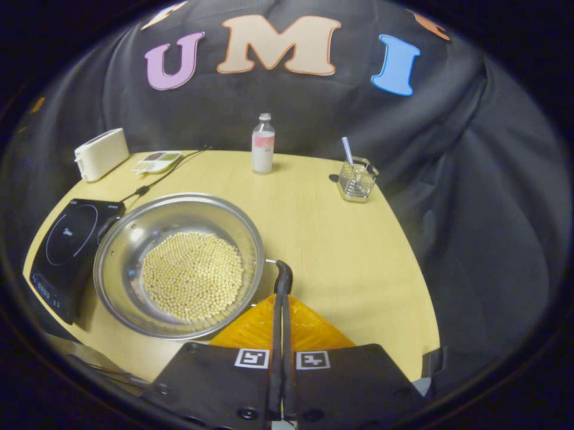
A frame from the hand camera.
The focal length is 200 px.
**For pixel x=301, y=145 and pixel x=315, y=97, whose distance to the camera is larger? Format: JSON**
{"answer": "pixel x=301, y=145"}

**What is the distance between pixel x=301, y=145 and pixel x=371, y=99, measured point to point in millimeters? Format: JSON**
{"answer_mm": 322}

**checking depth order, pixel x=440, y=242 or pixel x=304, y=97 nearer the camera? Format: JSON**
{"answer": "pixel x=304, y=97"}

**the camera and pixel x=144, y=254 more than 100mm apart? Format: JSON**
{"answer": true}

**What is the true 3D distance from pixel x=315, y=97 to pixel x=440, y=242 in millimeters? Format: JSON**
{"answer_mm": 814}

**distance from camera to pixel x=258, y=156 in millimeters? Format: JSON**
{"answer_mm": 508}

